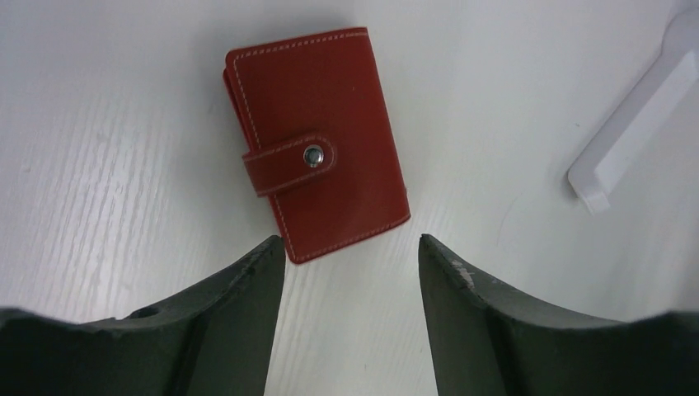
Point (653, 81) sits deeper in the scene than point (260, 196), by 0.117 m.
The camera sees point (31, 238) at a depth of 0.149 m.
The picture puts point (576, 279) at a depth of 0.304 m.
